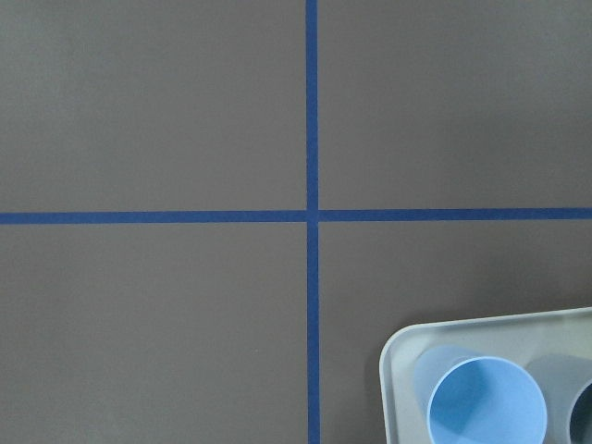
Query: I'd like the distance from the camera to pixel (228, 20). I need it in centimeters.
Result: 39.0
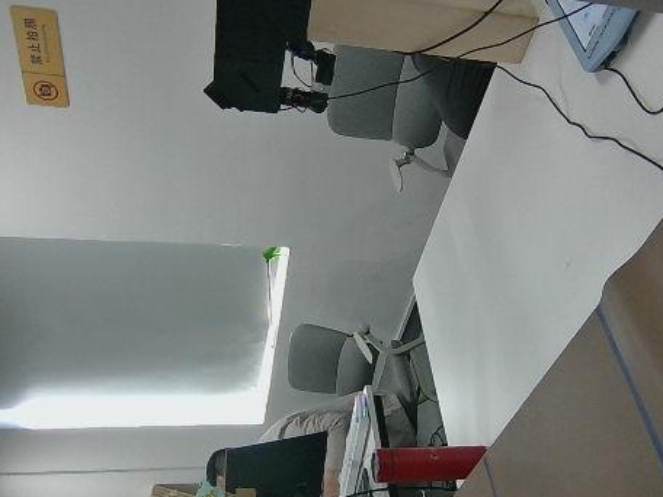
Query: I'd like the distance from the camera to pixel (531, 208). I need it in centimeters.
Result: 115.9
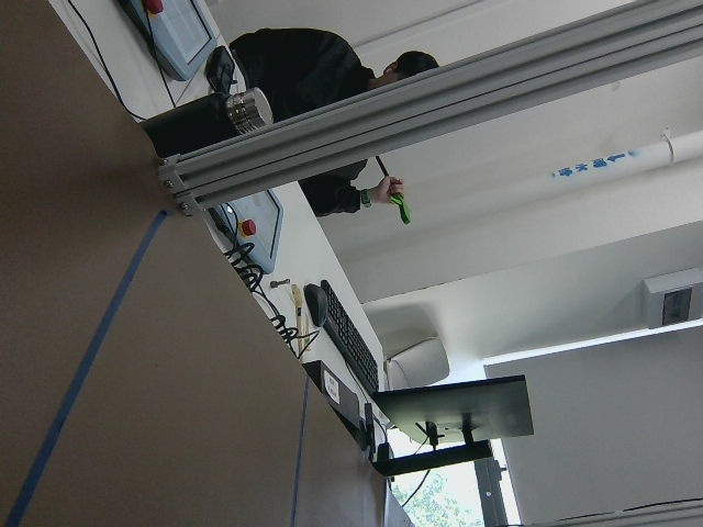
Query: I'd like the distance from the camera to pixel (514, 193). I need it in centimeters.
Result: 251.5
